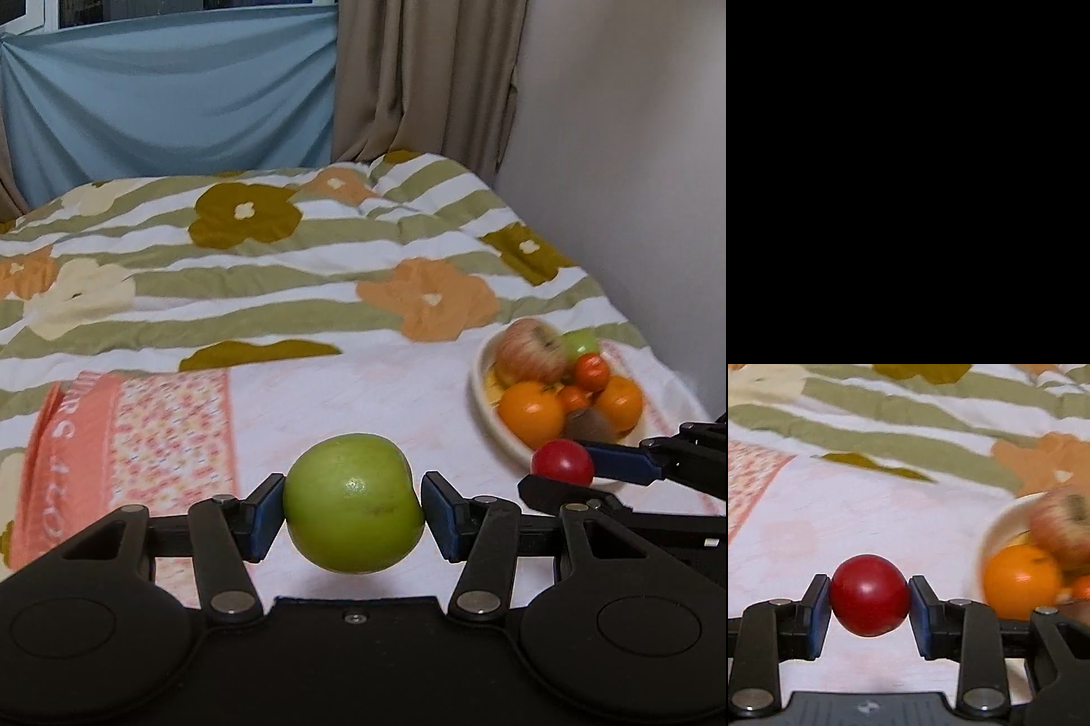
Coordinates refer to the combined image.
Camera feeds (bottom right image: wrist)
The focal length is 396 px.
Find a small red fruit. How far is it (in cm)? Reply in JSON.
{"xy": [870, 602], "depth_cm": 12.4}
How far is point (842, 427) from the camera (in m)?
0.790
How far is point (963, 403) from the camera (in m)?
0.816
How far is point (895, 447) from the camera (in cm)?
73.3
